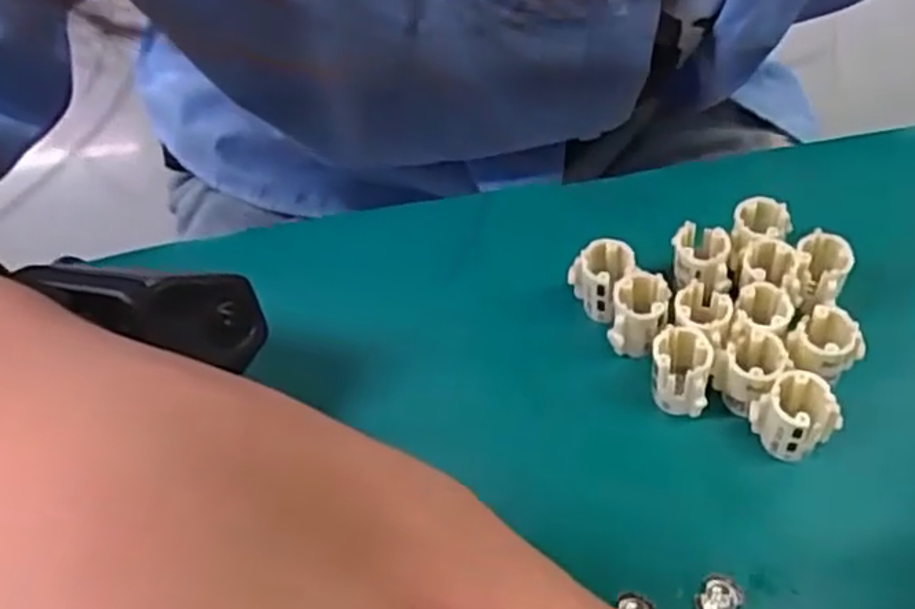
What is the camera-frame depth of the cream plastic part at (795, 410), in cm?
20.7
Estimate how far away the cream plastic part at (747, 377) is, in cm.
21.4
